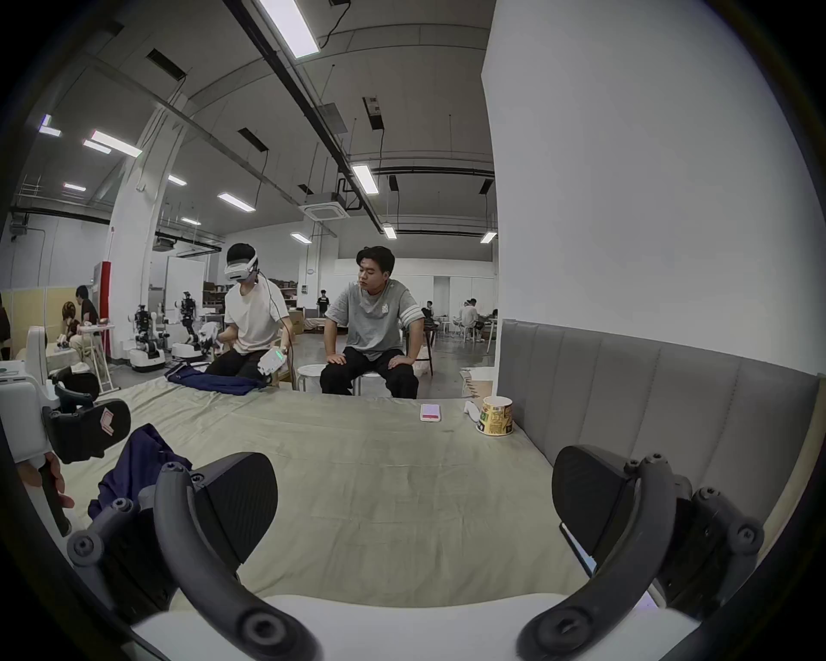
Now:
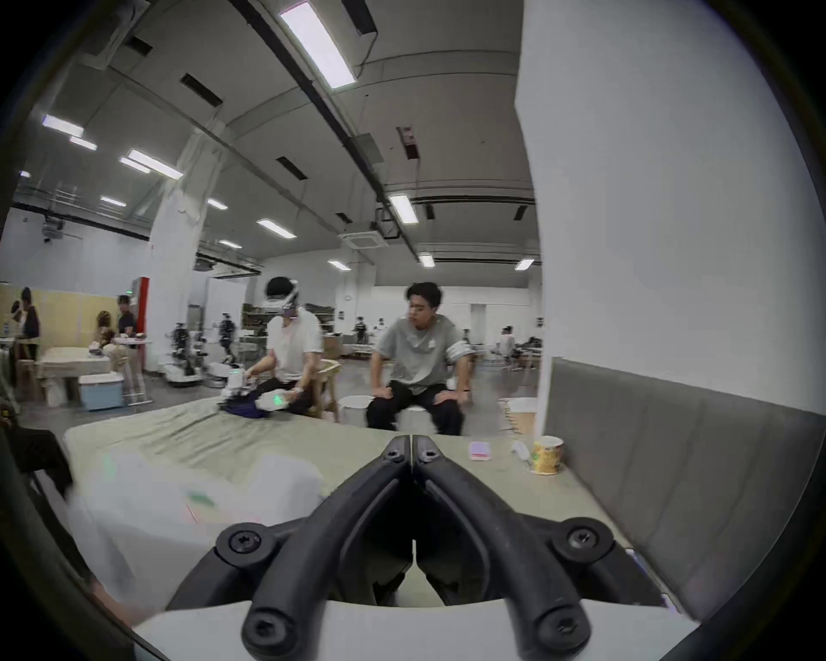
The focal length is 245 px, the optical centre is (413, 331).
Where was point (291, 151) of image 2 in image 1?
[253, 122]
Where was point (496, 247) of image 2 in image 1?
[460, 220]
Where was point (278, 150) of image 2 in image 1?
[239, 121]
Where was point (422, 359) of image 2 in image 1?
[375, 324]
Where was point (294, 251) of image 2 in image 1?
[255, 225]
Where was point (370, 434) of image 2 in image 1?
[325, 400]
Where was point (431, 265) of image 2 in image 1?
[394, 236]
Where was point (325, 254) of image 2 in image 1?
[286, 228]
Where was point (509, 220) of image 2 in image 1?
[474, 193]
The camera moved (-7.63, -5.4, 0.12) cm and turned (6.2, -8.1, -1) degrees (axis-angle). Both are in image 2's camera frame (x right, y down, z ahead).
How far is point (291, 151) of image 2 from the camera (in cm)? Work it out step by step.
In image 1: (253, 122)
Lens distortion: too large to triangulate
Estimated depth ~ 445.6 cm
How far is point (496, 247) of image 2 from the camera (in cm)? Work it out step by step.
In image 1: (460, 220)
Lens distortion: too large to triangulate
Estimated depth ~ 830.4 cm
